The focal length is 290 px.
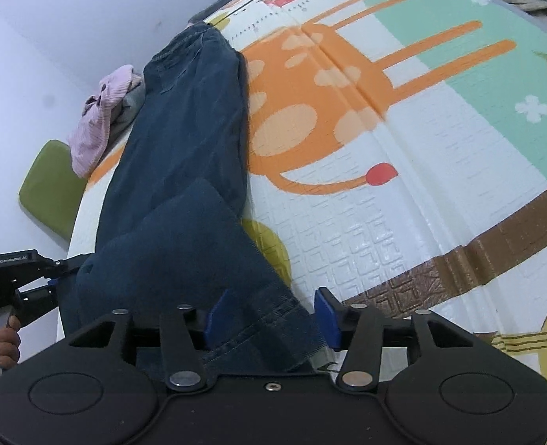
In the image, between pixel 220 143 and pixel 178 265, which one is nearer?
pixel 178 265

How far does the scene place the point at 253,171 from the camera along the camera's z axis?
29.4 cm

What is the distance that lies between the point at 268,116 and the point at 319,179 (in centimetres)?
12.6

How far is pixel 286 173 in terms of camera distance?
0.888 ft

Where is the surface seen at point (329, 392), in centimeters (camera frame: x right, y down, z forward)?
(1.1, 3.4, 5.2)

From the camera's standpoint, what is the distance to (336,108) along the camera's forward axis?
0.280 metres

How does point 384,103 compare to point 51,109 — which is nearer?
point 384,103

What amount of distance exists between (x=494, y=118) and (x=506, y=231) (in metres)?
0.104

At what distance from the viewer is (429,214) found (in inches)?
7.34

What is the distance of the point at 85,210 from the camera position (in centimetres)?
53.4

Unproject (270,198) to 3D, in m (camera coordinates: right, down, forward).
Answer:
(-0.003, -0.022, 0.266)

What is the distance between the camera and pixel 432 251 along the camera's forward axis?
174 millimetres

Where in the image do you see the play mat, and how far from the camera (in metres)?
(413,171), 0.208 metres

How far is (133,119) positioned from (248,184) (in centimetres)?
48.2

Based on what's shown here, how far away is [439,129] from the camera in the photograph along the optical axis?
0.210m

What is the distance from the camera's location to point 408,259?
0.591ft

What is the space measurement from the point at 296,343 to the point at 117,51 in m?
2.215

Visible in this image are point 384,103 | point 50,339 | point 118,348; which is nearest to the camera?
point 118,348
